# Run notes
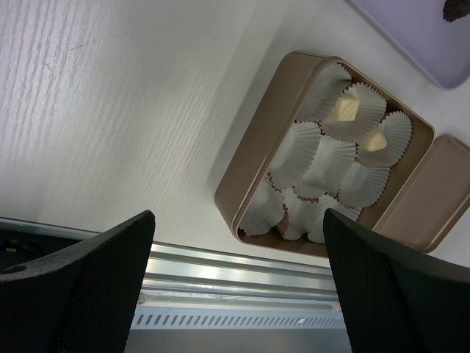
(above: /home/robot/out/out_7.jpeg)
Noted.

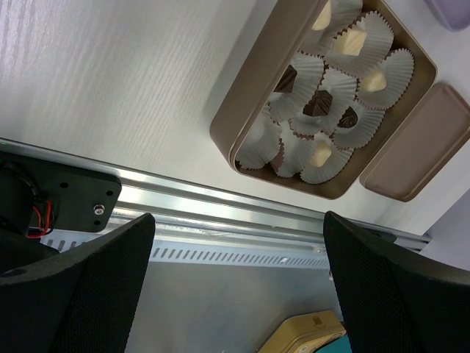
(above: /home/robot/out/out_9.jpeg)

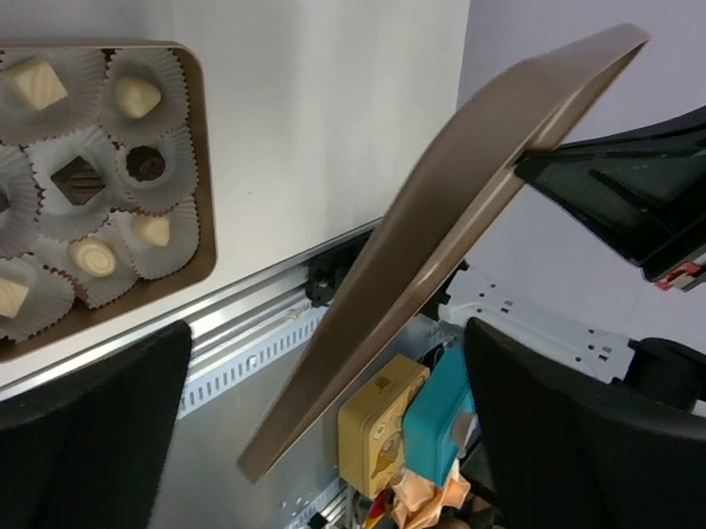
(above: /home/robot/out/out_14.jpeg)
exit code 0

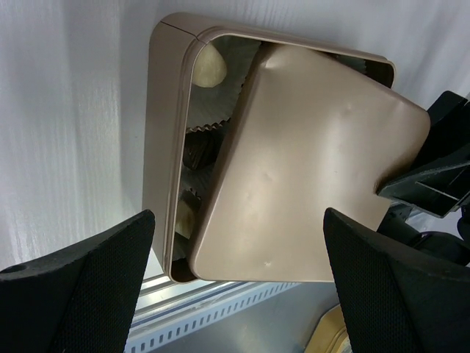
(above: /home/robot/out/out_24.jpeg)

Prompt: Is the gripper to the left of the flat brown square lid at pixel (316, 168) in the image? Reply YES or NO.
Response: YES

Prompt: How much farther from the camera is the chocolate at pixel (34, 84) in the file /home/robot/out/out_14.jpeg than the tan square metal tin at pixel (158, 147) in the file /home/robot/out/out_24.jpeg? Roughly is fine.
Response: 11 cm

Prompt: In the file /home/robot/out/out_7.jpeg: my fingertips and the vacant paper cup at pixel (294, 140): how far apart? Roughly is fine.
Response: 18 cm

